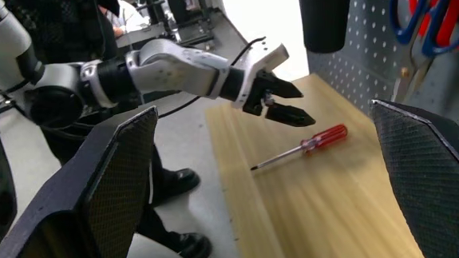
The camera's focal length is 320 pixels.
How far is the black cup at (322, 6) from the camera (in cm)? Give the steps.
Physical size ≈ 6.5 cm
Opposite edges: (300, 6), (348, 6)
Apparent size = 348 − 300 = 48 px
Distance from the camera = focal length × physical size / apparent size = 320 × 6.5 / 48 = 43.3 cm
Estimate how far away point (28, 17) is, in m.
0.659
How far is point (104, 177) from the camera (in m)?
0.064
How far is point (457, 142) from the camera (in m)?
0.068
